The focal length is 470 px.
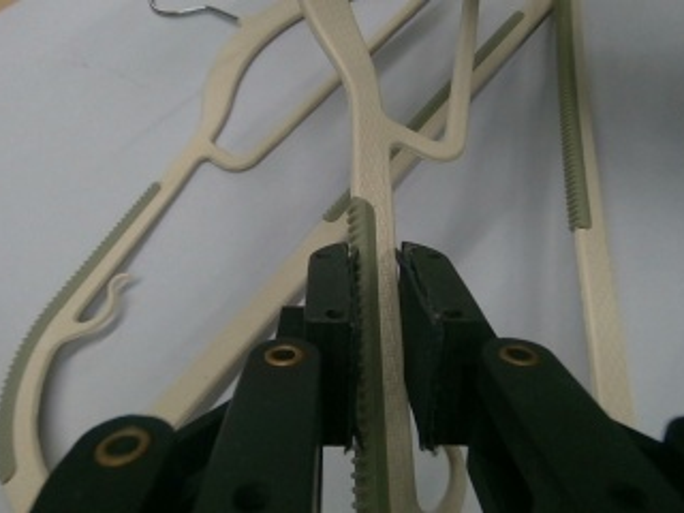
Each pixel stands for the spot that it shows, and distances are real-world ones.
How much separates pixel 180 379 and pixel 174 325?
0.84 inches

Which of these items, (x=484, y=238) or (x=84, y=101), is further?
(x=84, y=101)

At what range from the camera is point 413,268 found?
90 mm

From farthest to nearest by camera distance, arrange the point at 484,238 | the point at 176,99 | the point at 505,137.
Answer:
the point at 176,99
the point at 505,137
the point at 484,238

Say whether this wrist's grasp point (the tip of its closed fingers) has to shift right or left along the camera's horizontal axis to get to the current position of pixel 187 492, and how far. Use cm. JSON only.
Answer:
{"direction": "left", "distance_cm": 2.6}

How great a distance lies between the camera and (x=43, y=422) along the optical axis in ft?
0.509

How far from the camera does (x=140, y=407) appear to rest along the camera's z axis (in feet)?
0.507

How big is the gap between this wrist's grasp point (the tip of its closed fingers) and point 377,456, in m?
0.043

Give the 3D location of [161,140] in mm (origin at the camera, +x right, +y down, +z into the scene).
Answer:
(-85, -55, 216)

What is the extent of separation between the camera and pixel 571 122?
19.5 cm

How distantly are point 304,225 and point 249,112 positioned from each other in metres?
0.073

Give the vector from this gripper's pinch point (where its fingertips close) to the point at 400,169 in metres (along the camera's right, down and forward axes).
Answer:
(0.018, -0.043, 0.076)

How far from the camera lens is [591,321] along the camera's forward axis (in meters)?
0.152

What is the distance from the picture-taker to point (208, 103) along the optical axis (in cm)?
22.2

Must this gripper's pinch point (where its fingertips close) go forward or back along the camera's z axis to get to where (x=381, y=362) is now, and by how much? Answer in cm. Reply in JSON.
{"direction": "back", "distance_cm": 2.6}

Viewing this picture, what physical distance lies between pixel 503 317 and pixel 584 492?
0.113 metres

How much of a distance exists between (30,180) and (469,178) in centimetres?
19.9

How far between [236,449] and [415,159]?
0.159 metres

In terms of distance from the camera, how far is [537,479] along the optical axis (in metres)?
0.054

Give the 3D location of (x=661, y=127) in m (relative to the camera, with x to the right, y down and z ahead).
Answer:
(0.129, -0.052, 0.190)

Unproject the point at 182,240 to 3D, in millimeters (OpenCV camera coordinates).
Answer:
(-65, -7, 187)

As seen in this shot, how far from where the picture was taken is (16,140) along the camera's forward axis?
0.746 ft

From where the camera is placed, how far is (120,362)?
0.163 metres

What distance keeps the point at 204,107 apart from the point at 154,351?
4.71 inches

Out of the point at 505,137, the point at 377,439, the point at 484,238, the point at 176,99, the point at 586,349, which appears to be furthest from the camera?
the point at 176,99

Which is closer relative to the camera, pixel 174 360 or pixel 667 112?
pixel 174 360
